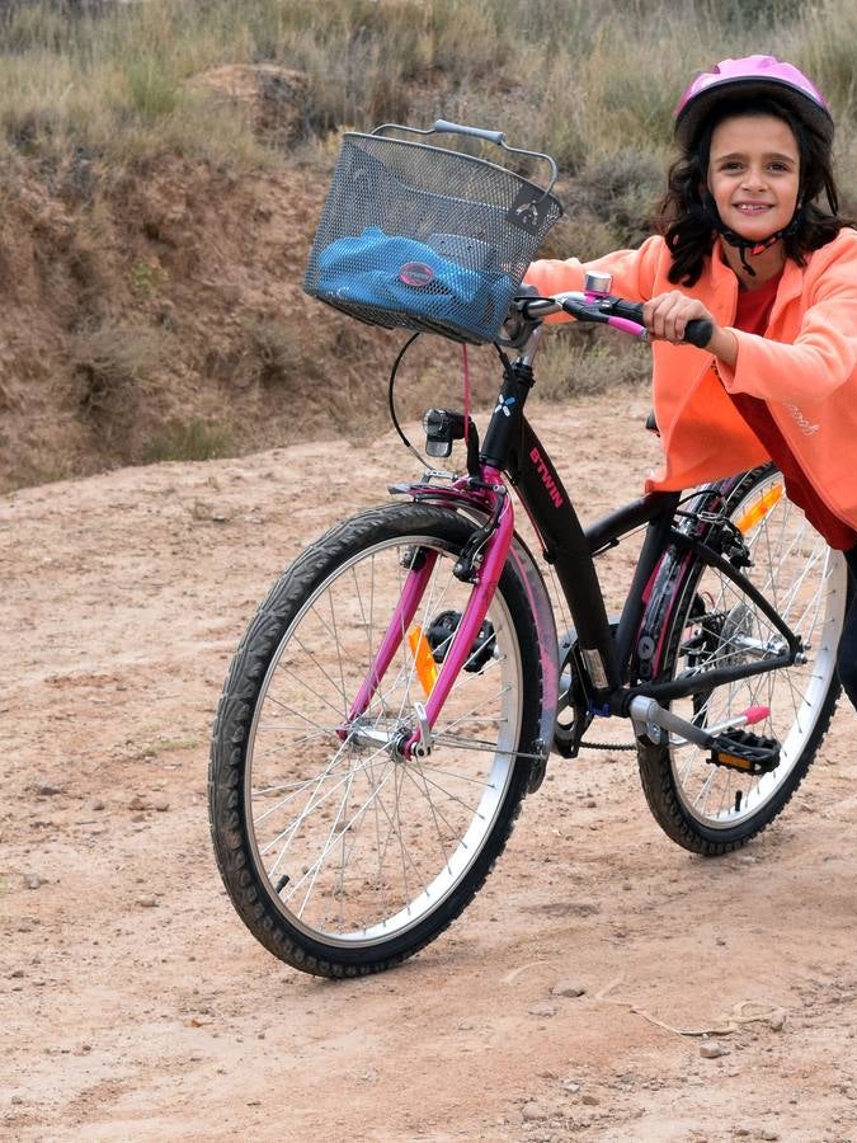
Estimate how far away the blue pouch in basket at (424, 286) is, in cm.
671.1
